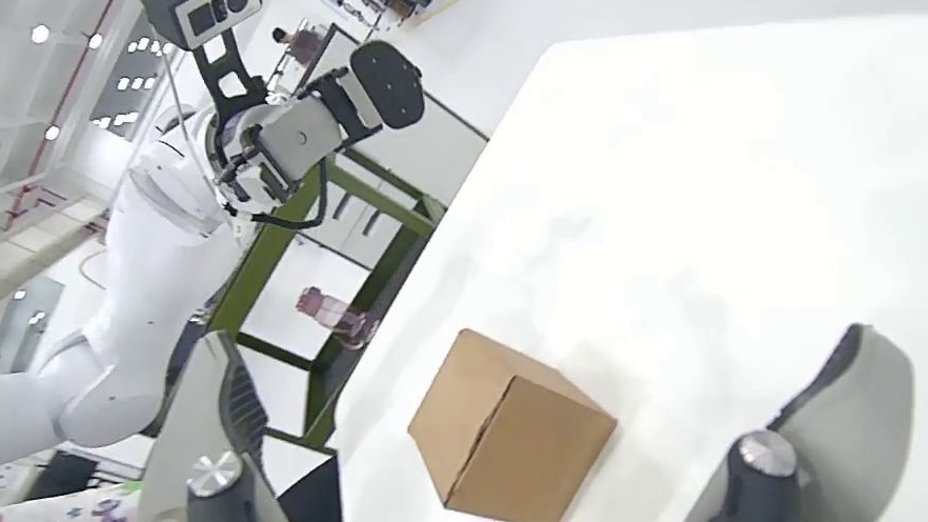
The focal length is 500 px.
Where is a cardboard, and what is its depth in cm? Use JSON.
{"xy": [507, 438], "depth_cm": 27.3}
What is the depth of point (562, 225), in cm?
44.8
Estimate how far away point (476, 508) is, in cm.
27.9
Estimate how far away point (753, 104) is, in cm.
32.2
